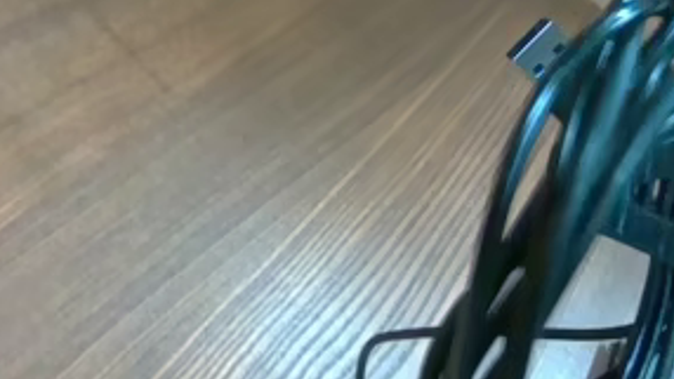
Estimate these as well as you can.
### Compared with the spot at pixel [192, 337], is the spot at pixel [543, 363] farther from the camera?
Options: No | Yes
Yes

### Compared with the spot at pixel [210, 368], is the spot at pixel [349, 267] farther from the camera?
Options: No | Yes
Yes

### Compared with the spot at pixel [215, 78], is the spot at pixel [31, 302] farther from the camera?
Options: No | Yes
No

### Say the depth of the spot at pixel [302, 177].
Options: 0.54 m | 0.90 m
0.54 m

